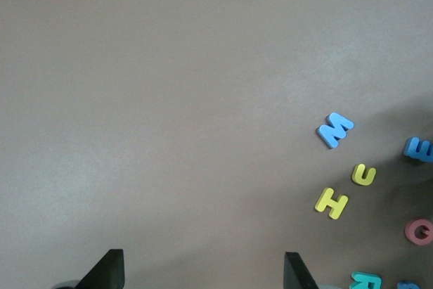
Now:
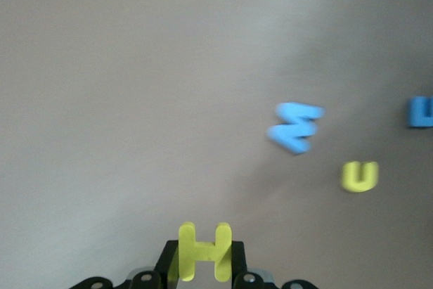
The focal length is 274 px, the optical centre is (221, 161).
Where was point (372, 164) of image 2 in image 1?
[372, 169]
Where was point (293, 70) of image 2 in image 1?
[345, 95]
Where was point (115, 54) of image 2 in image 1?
[237, 43]
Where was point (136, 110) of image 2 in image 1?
[237, 84]
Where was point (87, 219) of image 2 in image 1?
[177, 143]
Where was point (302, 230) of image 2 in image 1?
[316, 197]
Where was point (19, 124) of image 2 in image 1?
[154, 64]
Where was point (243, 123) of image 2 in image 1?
[303, 116]
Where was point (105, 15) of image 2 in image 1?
[239, 16]
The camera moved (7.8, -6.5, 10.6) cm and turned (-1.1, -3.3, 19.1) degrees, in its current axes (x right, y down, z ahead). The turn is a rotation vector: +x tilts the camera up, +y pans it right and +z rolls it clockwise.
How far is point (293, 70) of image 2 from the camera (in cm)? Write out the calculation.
In image 1: (345, 95)
Lens distortion: small
Corrected for the turn = (345, 95) rotated by (1.1, 3.3, -19.1) degrees = (334, 47)
Disparity in x = 334 - 293 = 41 px
Pixels from centre = 334 - 221 = 113 px
Depth = (focal length * move right - pixels from centre * move ahead) / disparity = (274 * 7.8 - 113 * 10.6) / 41 = (2137.2 - 1197.8) / 41 = 939.4 / 41 = 22.9 cm
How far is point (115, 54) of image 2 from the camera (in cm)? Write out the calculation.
In image 1: (237, 43)
Lens distortion: small
Corrected for the turn = (237, 43) rotated by (1.1, 3.3, -19.1) degrees = (212, 35)
Disparity in x = 212 - 115 = 97 px
Pixels from centre = 212 - 221 = -9 px
Depth = (focal length * move right - pixels from centre * move ahead) / disparity = (274 * 7.8 - (-9) * 10.6) / 97 = (2137.2 - (-95.4)) / 97 = 2232.6 / 97 = 23.0 cm
